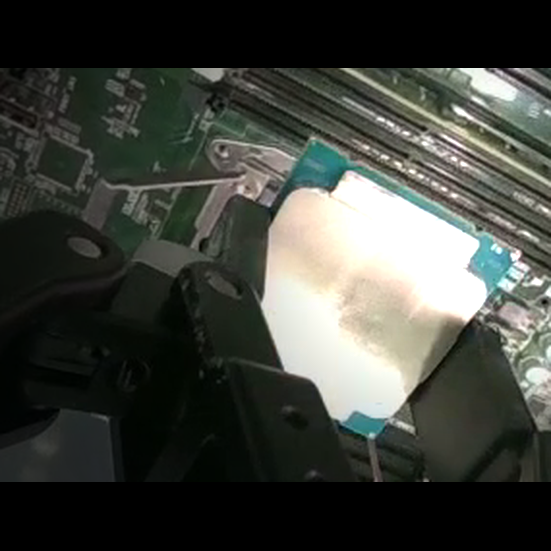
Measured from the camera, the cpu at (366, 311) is 14.2cm away.
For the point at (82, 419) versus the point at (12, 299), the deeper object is the point at (82, 419).
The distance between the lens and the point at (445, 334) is 14.4cm.
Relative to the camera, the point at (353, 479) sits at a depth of 8.0cm.
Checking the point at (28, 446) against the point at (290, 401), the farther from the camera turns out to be the point at (28, 446).
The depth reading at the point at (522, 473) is 11.3cm.
